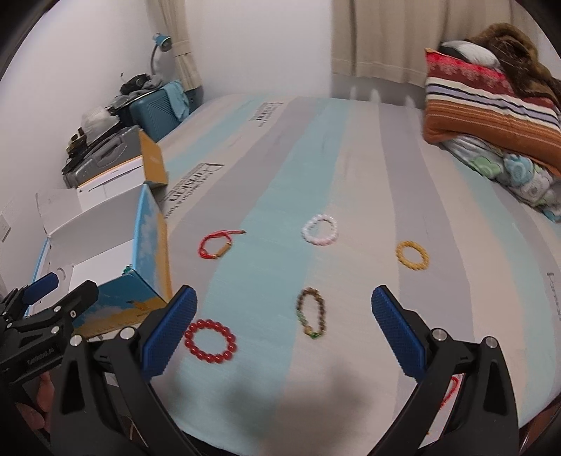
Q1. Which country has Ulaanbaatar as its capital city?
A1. Ulaanbaatar is the capital city of Mongolia.

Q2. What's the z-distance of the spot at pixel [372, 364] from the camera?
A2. The distance between the lens and the spot at pixel [372, 364] is 22.8 cm.

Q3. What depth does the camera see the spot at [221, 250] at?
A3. In camera coordinates, the spot at [221, 250] has a depth of 37.0 cm.

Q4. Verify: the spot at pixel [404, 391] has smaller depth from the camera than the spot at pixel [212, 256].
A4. yes

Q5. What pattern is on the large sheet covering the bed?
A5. Wide pastel stripes

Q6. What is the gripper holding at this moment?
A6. The gripper is not holding anything.

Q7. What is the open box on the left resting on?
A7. The open box is resting on the bed with the striped sheet.

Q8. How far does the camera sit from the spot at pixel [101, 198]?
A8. The camera is separated from the spot at pixel [101, 198] by 49.6 cm.

